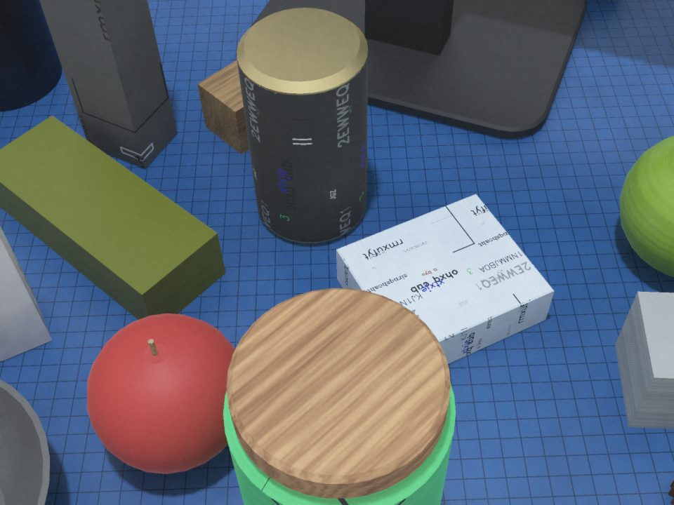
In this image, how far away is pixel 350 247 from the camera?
474mm

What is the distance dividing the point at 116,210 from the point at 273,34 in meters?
0.132

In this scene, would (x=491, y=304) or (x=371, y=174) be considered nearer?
(x=491, y=304)

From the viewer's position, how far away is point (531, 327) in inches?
18.64

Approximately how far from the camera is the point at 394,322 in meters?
0.299

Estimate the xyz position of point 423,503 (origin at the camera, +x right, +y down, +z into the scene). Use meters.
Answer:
(0.029, 0.085, 0.298)

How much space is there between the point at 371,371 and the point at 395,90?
32.9cm

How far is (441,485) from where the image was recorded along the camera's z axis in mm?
312

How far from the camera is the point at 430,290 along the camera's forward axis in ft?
1.494

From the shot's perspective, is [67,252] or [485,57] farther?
[485,57]

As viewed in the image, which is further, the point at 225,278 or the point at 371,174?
the point at 371,174

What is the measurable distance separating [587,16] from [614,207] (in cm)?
18.7

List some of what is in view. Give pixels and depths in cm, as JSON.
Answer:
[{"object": "box", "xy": [451, 275], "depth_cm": 46.1}, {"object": "jar", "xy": [339, 404], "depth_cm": 28.0}]

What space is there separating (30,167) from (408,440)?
32.6 centimetres

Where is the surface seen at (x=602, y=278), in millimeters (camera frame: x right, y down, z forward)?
(149, 15, 493)

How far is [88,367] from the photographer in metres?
0.463

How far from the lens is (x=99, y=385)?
38.9 centimetres

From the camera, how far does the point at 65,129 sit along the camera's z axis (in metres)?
0.525
